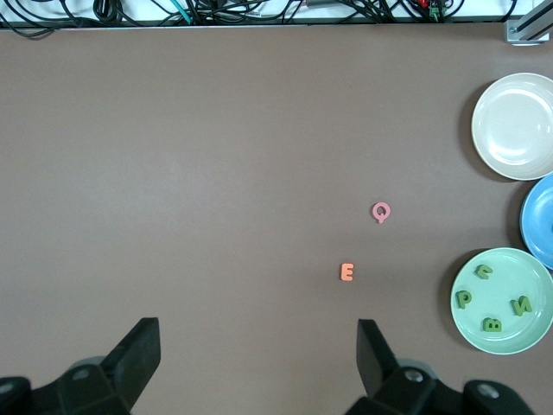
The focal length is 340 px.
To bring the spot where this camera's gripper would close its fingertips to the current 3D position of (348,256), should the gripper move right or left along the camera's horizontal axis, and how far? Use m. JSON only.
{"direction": "right", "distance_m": 0.142}

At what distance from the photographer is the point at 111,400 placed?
8.5cm

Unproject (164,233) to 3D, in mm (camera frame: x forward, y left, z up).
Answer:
(629, 216, -43)

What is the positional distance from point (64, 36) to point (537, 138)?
91.9 centimetres

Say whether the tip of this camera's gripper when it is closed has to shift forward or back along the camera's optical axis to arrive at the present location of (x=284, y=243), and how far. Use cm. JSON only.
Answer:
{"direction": "forward", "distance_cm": 46.9}

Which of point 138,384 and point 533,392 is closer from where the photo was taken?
point 138,384

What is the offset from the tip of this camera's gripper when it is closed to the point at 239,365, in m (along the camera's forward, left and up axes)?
(0.469, 0.065, -0.230)

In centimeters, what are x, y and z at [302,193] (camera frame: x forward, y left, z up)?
(63.3, -4.4, 3.4)

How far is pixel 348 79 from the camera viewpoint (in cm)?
63.4

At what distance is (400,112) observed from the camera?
637mm

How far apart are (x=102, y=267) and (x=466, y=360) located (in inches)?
28.22

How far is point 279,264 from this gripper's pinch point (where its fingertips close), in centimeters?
47.1

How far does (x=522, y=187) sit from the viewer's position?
641 mm

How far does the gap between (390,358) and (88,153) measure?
665 millimetres

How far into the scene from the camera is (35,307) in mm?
624

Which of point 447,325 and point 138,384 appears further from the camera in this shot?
point 447,325

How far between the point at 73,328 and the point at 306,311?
1.448 ft

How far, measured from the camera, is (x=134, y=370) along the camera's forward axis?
0.410 feet

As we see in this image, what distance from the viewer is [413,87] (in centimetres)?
63.7

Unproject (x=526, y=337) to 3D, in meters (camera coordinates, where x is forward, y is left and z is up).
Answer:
(0.624, -0.465, -0.238)

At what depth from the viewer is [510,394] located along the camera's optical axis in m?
0.09

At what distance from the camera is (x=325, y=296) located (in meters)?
0.64

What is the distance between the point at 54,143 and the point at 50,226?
0.507ft

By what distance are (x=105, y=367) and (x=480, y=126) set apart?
711mm

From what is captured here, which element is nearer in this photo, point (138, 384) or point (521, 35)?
point (138, 384)
